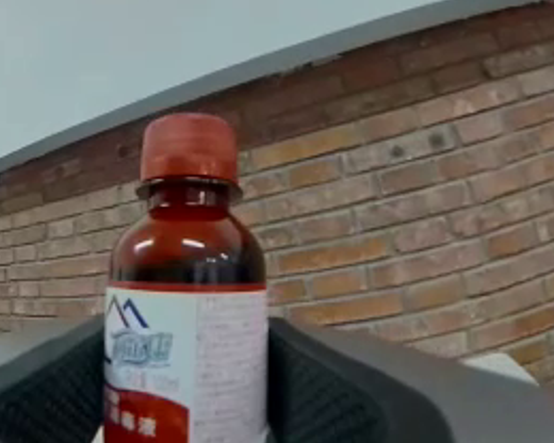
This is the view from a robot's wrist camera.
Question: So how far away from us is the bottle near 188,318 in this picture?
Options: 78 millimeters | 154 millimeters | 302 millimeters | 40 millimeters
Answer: 78 millimeters

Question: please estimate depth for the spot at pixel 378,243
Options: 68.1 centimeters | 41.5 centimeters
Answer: 68.1 centimeters

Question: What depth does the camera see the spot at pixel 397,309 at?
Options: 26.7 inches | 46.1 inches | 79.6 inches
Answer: 26.7 inches

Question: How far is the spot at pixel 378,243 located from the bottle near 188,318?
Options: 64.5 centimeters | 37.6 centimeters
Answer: 64.5 centimeters

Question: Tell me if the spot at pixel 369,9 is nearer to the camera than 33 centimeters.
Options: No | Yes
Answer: No

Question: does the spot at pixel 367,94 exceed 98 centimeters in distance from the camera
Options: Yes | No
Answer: No

